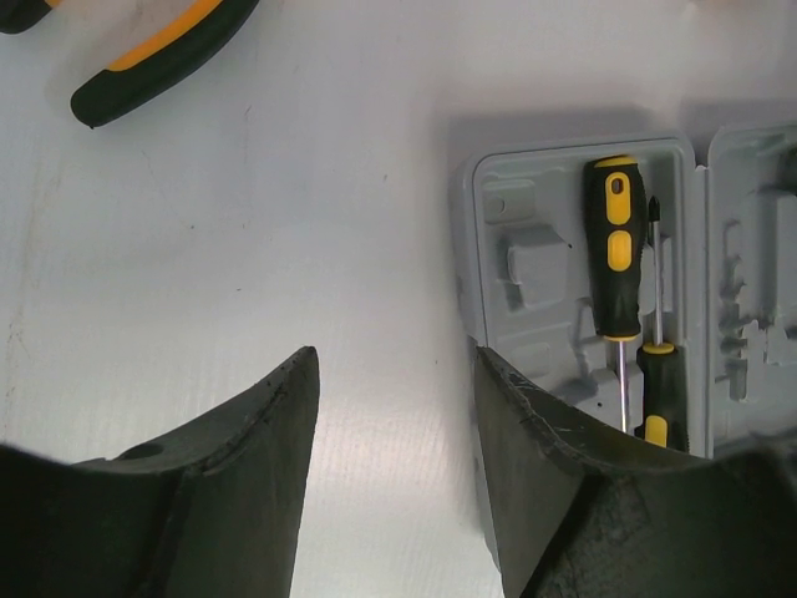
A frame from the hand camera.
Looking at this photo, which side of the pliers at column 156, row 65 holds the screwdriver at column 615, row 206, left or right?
right
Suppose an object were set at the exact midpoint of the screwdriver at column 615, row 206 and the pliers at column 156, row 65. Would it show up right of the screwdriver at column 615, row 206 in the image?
no
